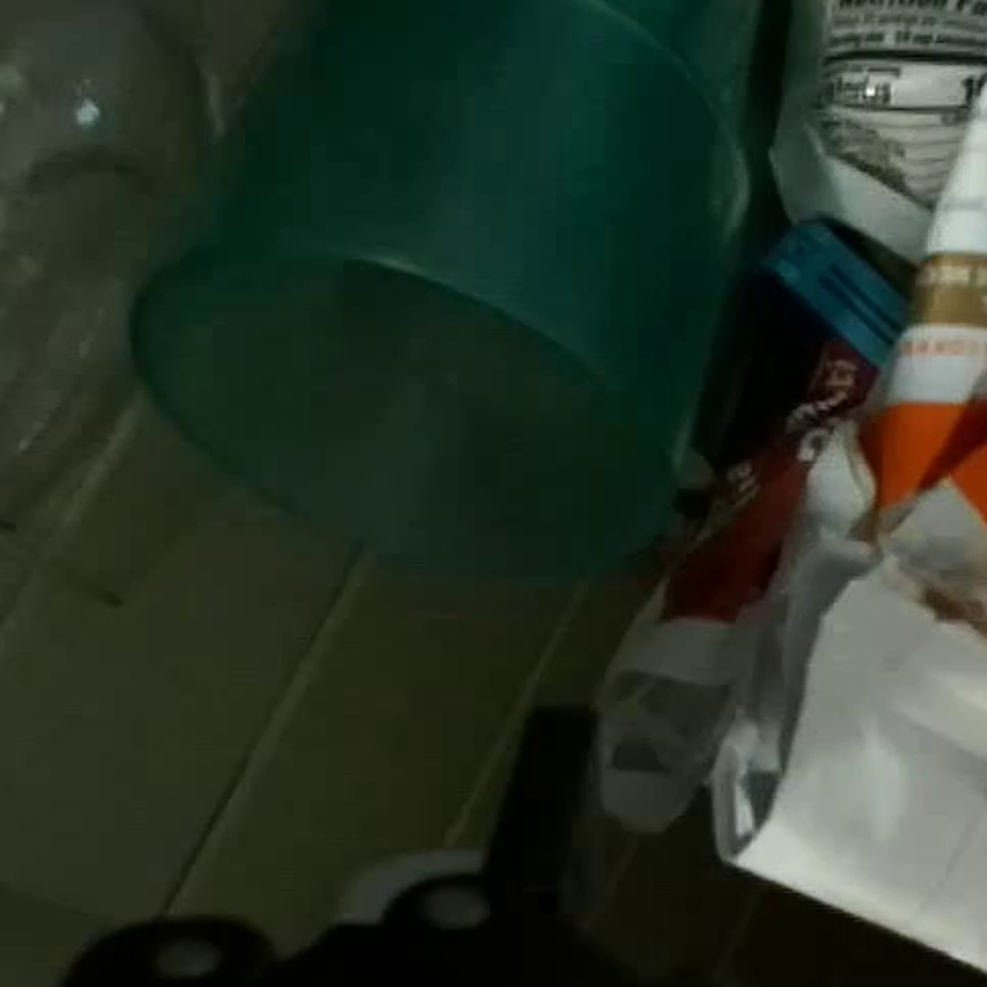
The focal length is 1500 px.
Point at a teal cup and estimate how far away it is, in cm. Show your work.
Position in the image: (426, 319)
Endpoints: (257, 97), (709, 350)
Size in the image = √((709 - 257)² + (350 - 97)²) = 518 px
Physical size ≈ 7.6 cm
Distance = focal length × physical size / size in the image = 1500 × 7.6 / 518 = 22.0 cm
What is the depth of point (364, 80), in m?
0.213
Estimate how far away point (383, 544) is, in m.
0.267
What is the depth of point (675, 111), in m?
0.231
